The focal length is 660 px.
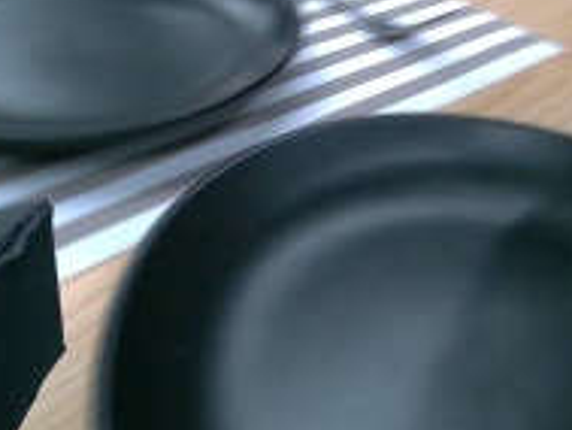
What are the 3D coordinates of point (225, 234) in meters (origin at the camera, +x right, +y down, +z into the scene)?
(-0.018, 0.006, 0.201)

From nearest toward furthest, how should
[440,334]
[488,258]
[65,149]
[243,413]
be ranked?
[243,413] < [440,334] < [488,258] < [65,149]

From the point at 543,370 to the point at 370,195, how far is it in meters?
0.079

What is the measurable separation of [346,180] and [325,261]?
3.3 cm

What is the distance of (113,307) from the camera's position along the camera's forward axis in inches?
6.50

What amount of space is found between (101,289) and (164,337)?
0.191 feet

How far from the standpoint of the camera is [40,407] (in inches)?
7.31

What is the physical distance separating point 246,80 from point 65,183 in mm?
92

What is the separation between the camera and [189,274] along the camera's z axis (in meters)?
0.187

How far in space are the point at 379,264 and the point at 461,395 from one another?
1.96 inches

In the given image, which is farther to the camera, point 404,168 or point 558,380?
point 404,168

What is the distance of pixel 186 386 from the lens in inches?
6.50

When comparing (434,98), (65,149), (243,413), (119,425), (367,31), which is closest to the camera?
(119,425)

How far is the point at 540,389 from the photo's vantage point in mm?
184

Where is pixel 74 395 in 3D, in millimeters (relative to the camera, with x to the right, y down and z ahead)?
(-61, 52, 190)

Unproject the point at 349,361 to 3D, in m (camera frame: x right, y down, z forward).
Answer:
(0.018, 0.041, 0.187)

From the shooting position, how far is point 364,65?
34.6 cm

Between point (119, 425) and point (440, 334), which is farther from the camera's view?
point (440, 334)

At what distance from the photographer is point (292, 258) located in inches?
8.24

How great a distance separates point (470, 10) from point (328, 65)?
0.125m

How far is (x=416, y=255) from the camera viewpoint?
21.8cm

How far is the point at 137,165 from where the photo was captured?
0.885ft
